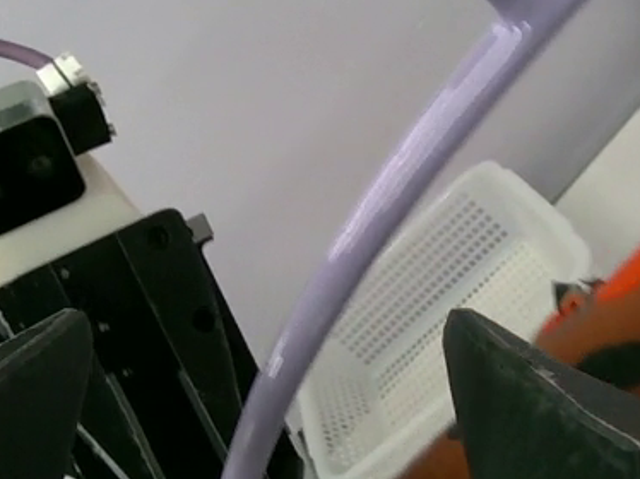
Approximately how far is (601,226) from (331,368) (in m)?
0.359

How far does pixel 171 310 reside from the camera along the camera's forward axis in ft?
0.688

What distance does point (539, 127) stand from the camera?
87.9cm

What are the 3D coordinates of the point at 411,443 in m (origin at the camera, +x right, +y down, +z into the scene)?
(0.084, 0.190, 0.629)

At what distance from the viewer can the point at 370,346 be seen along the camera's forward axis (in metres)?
0.877

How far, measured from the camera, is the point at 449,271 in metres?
0.848

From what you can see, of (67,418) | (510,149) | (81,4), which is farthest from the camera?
(510,149)

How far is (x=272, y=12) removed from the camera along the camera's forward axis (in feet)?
2.413

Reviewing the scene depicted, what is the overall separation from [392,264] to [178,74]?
341 millimetres

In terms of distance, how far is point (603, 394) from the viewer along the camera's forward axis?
0.098 meters

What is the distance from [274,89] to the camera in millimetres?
767

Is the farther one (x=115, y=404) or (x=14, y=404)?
(x=115, y=404)

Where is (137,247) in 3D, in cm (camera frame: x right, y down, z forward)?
(-5.9, 0.2, 21.5)

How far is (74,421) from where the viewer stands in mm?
137

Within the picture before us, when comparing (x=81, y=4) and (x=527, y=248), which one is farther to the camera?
(x=527, y=248)

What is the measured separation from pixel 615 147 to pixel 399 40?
11.15 inches

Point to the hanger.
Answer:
[420,182]

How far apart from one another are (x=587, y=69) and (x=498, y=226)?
0.783ft
